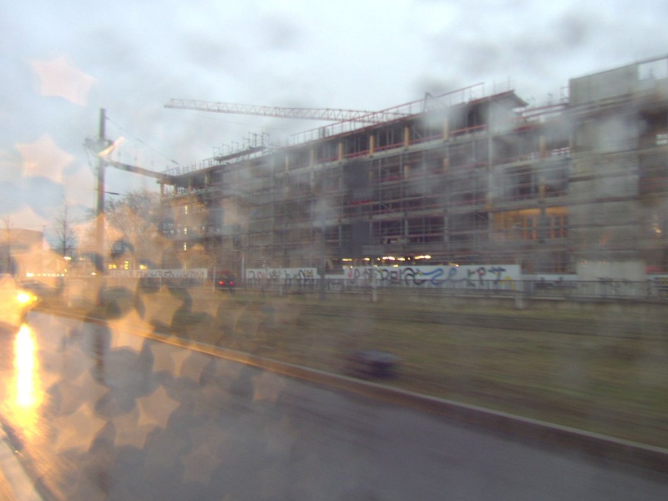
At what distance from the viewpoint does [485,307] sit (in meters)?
29.1

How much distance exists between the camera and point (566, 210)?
141 ft

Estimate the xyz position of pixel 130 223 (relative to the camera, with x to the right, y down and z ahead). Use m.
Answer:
(-8.53, -1.09, 22.37)

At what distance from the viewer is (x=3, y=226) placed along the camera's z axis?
37.0 m

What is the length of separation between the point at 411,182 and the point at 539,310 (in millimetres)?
32402

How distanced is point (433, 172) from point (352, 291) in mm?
20715

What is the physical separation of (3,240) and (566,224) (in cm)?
4968

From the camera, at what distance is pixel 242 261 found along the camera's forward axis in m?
74.0

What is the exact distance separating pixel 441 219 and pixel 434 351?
4256cm

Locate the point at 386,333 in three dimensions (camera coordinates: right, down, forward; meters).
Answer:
(1.72, 2.62, 16.12)

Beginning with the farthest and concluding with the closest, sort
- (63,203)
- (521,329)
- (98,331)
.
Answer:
(63,203) → (521,329) → (98,331)

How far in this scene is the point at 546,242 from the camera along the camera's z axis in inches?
1778

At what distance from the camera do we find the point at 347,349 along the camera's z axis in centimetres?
1051

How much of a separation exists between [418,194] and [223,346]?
50.3 meters

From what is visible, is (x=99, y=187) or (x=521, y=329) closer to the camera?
(x=521, y=329)

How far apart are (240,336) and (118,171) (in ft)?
58.2

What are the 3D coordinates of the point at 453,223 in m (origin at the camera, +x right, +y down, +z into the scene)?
(12.59, -2.72, 51.66)

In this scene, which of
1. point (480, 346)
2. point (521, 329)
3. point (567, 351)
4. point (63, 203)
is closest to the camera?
point (567, 351)

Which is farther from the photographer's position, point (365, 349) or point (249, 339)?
point (249, 339)

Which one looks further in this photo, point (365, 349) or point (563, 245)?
point (563, 245)

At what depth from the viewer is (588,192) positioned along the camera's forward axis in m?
42.6

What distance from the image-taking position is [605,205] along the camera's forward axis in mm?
39960

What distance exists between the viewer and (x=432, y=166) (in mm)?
53964
